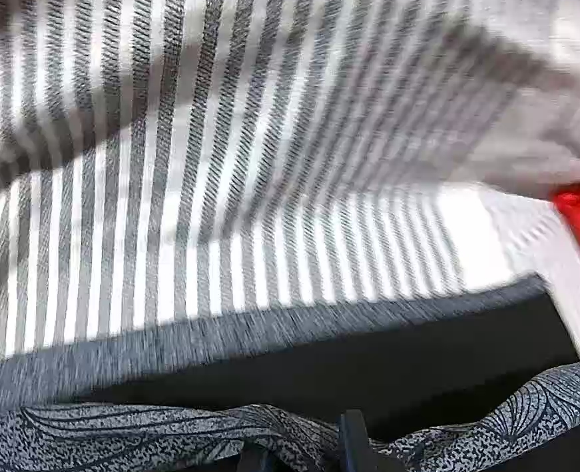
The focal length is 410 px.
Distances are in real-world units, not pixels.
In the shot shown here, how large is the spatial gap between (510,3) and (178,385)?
0.274 metres

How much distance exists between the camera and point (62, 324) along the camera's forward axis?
0.201 m

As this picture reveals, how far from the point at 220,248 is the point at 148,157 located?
0.070m

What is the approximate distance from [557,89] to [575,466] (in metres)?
0.272

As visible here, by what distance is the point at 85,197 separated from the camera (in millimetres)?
209

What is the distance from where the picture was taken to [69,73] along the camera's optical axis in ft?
0.514

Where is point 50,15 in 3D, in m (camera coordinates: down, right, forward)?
(-0.103, -0.103, 0.141)

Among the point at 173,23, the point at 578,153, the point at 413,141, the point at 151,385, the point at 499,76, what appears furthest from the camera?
the point at 578,153

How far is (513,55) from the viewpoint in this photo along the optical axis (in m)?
0.203

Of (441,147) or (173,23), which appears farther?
(441,147)

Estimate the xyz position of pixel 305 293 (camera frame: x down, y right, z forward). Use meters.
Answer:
(0.034, 0.009, 0.242)

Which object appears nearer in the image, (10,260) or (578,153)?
(10,260)

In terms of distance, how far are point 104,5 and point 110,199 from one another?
0.109m

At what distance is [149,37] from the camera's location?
6.25 inches

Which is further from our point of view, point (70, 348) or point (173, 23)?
point (70, 348)

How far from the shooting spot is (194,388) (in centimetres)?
19.4

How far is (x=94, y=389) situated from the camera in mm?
183

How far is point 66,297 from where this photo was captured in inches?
8.20

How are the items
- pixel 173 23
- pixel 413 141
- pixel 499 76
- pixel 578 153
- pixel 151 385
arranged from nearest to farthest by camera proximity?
pixel 173 23 → pixel 151 385 → pixel 499 76 → pixel 413 141 → pixel 578 153

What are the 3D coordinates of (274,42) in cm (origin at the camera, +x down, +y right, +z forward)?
(-9.2, -0.8, 18.0)

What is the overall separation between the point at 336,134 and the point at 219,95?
0.229 ft

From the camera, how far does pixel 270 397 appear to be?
20.1cm

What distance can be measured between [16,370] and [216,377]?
114 mm
